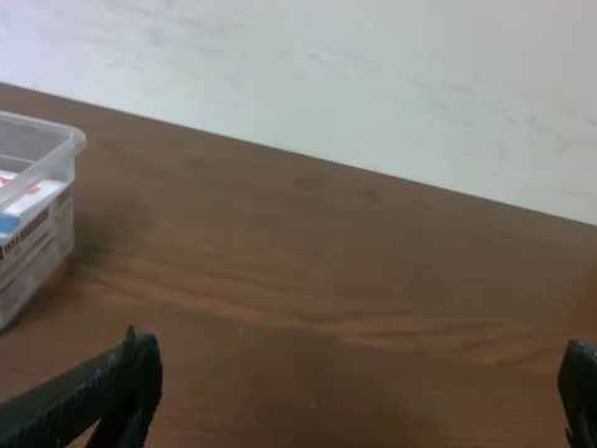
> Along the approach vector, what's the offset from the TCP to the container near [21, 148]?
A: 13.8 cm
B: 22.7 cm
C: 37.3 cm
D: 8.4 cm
B
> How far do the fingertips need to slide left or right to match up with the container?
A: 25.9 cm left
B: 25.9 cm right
A
